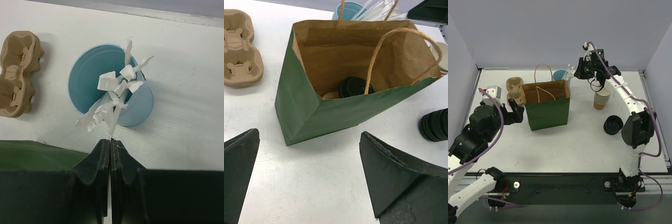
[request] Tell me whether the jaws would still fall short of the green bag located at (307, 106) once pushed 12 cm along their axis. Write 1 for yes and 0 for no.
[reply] 0
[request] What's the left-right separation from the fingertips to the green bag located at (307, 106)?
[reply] 0.7 cm left
